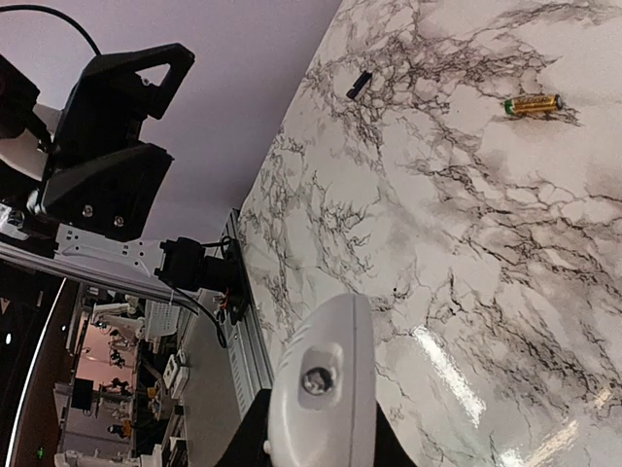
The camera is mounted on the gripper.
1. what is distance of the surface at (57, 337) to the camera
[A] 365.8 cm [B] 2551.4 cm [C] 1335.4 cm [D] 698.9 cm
[A] 365.8 cm
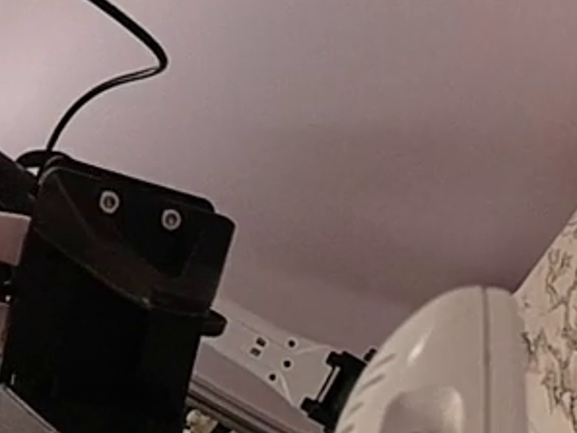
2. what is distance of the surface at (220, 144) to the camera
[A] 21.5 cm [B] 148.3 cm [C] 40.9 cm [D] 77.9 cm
[D] 77.9 cm
